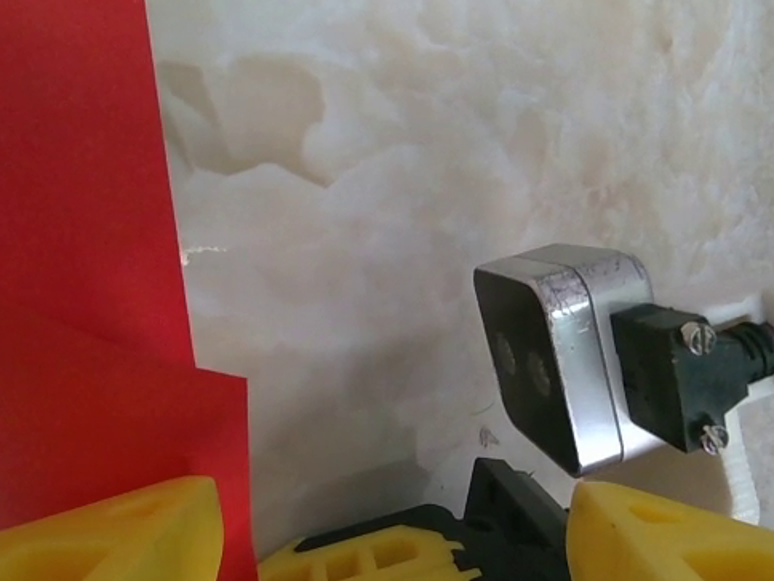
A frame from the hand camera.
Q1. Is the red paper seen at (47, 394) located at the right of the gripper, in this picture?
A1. No

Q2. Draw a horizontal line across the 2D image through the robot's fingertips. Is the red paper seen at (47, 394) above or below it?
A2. Above

